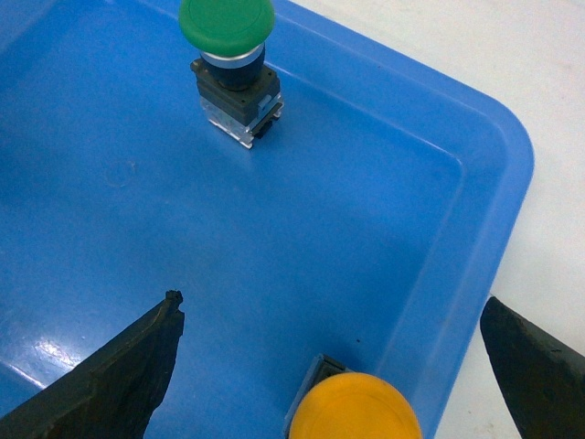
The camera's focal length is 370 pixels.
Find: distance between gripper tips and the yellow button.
27 millimeters
